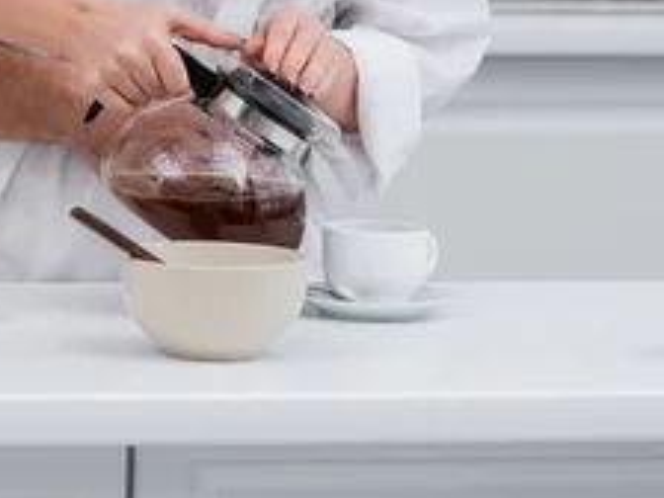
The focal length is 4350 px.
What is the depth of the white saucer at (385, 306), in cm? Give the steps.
Edges: (304, 304), (448, 305)
Real span ≈ 11.6 cm
Span in the image = √((448 - 304)² + (305 - 304)²) = 144 px
Distance from the camera = focal length × real span / span in the image = 4350 × 11.6 / 144 = 350.4 cm
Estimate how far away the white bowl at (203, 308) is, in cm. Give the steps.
Edges: (123, 295), (304, 299)
Real span ≈ 13.2 cm
Span in the image = √((304 - 123)² + (299 - 295)²) = 181 px
Distance from the camera = focal length × real span / span in the image = 4350 × 13.2 / 181 = 317.2 cm
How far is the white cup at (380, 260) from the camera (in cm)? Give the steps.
Edges: (322, 260), (437, 260)
Real span ≈ 9.4 cm
Span in the image = 437 - 322 = 115 px
Distance from the camera = focal length × real span / span in the image = 4350 × 9.4 / 115 = 355.6 cm
